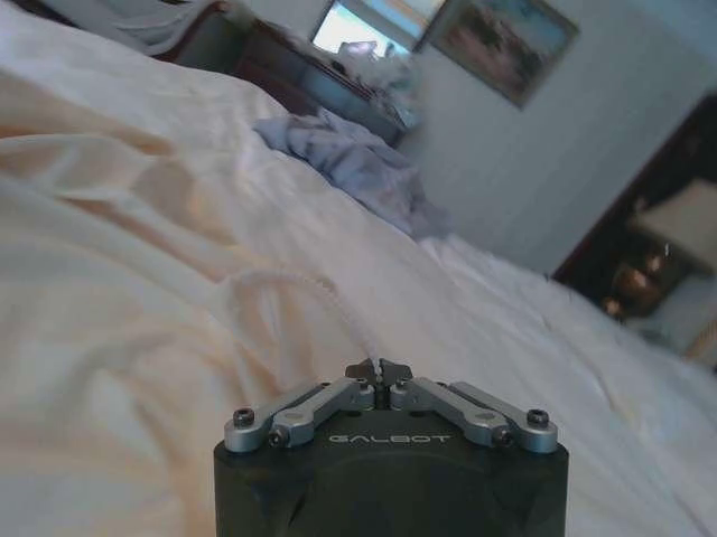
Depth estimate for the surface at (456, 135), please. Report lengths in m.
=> Roughly 3.142 m.
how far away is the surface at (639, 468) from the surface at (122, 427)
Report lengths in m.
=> Roughly 0.514 m.
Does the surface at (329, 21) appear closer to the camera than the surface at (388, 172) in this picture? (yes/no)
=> No.
